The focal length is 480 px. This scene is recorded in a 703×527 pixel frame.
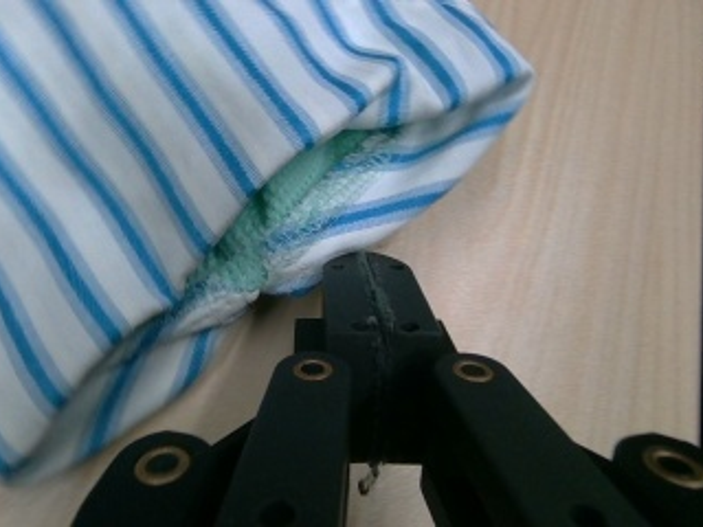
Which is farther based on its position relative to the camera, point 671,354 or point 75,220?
point 671,354

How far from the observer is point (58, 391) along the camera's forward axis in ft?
0.308

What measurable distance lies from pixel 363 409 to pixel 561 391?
0.232ft

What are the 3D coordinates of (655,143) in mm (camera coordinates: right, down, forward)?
(99, -39, 162)

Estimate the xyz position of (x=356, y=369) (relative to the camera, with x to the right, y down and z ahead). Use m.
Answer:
(0.001, 0.017, 0.077)

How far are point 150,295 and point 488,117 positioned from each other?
0.282 feet

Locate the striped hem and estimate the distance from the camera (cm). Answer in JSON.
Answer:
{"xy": [185, 165], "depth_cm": 10.7}

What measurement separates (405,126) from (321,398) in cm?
6.2

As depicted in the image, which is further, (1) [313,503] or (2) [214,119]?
(2) [214,119]

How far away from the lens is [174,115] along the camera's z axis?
0.107 m

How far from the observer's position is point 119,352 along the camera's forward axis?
10.1 cm

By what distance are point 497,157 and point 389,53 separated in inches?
2.35

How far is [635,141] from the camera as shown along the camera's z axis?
16.0 cm

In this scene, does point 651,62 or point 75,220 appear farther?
point 651,62

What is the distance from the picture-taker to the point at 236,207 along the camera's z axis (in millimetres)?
108

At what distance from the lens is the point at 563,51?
0.168m

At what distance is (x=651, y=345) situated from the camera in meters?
0.135

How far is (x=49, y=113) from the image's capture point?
106 millimetres
